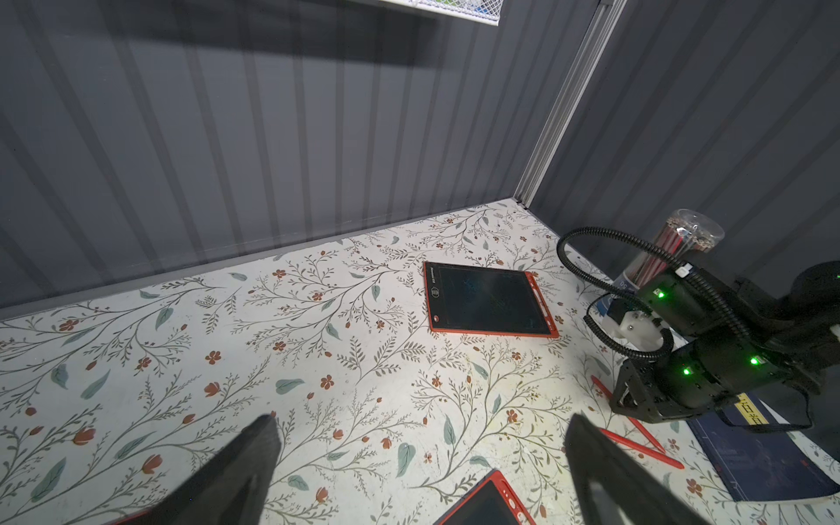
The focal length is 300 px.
> Give me the fingertip distance to the red-framed tablet @ (491, 504).
About 11.8 in
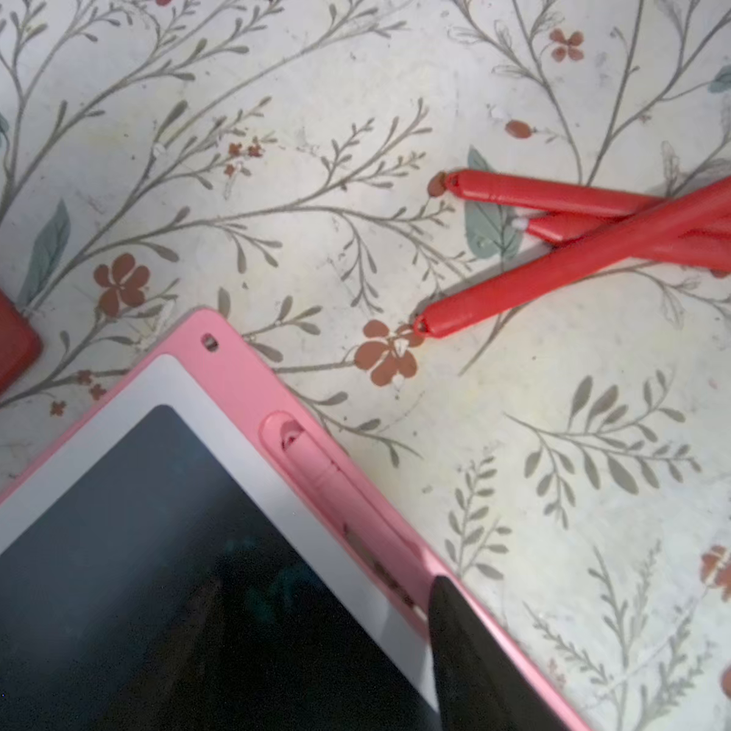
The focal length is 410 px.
> Give me the fingertip distance to the pink tablet @ (137, 559).
About 1.8 in
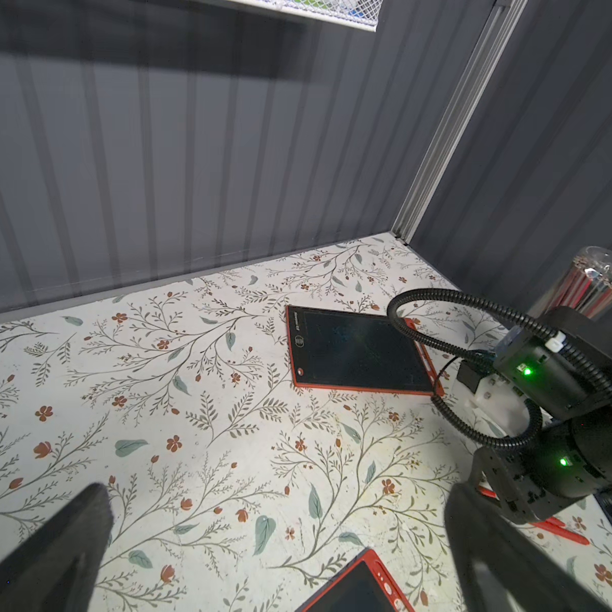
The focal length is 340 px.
> Give me the fingertip distance to the tablet @ (348, 351).
About 17.0 in
